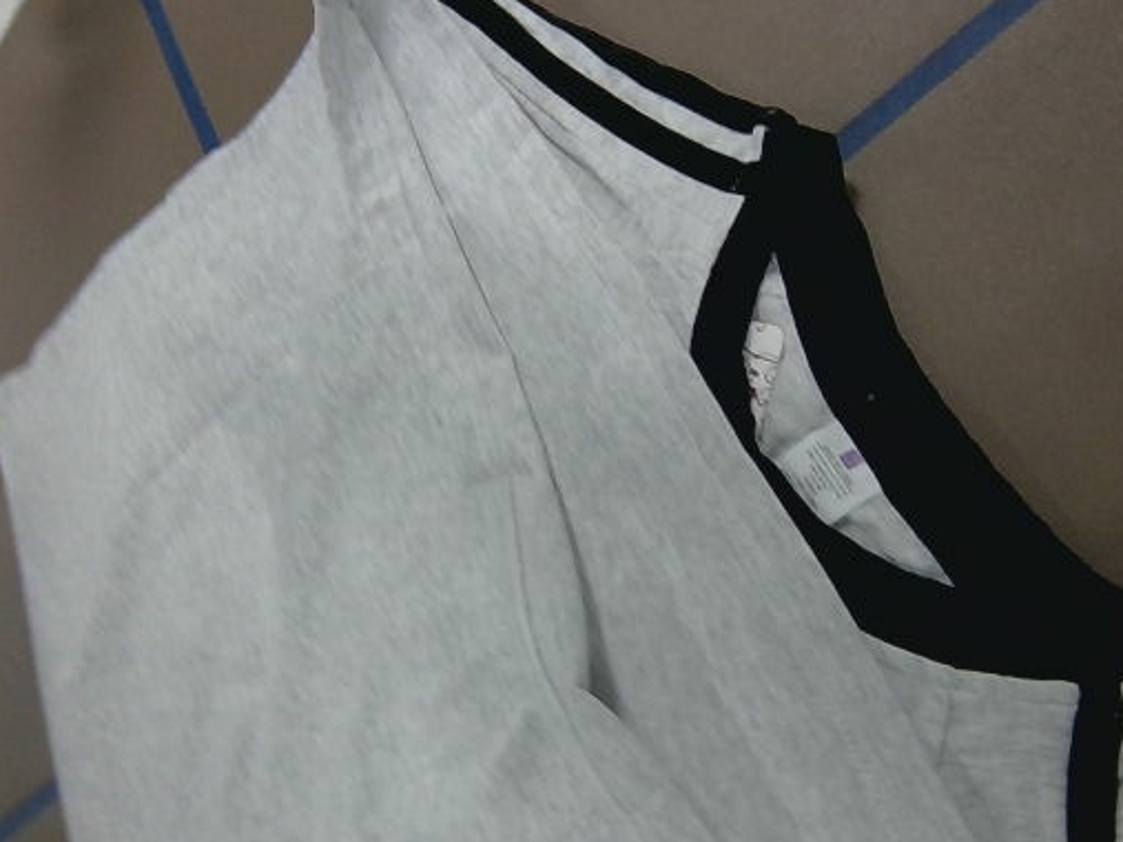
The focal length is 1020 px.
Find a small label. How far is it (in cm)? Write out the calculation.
Location: (827, 473)
Edge pixels: (804, 437), (853, 509)
Size in the image = √((853 - 804)² + (509 - 437)²) = 87 px
True size ≈ 2.6 cm
Depth = focal length · true size / size in the image = 1020 · 2.6 / 87 = 30.5 cm
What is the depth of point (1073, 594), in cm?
26.5
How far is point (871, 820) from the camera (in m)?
0.277
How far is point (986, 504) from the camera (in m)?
0.281
